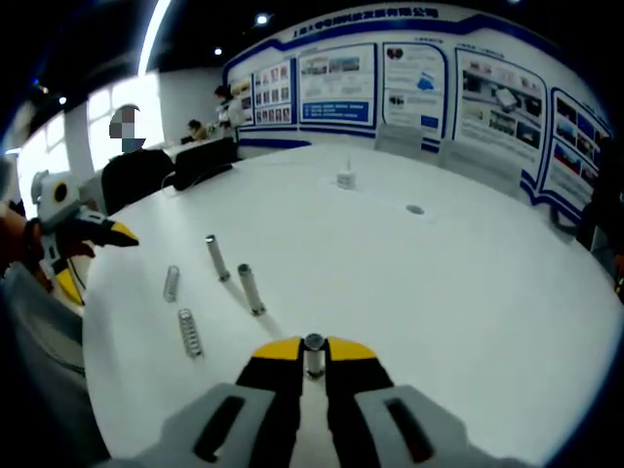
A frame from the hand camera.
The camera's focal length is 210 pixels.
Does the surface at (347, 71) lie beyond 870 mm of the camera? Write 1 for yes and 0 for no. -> 1
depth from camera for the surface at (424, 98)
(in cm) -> I'd estimate 140.3 cm.
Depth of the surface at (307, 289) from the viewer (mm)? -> 217 mm.
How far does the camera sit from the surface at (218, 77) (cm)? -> 321.5 cm.
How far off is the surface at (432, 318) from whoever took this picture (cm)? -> I'd estimate 17.6 cm.
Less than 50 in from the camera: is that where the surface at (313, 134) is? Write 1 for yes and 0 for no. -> 0
